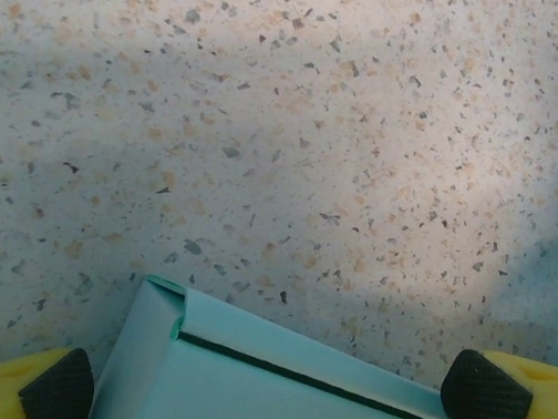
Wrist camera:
- the surface at <409, 72> depth value (meters): 0.133
- the surface at <510, 19> depth value (meters): 0.149
- the surface at <212, 113> depth value (meters): 0.110
- the surface at <41, 390> depth value (meters): 0.073
- the surface at <477, 251> depth value (meters): 0.147
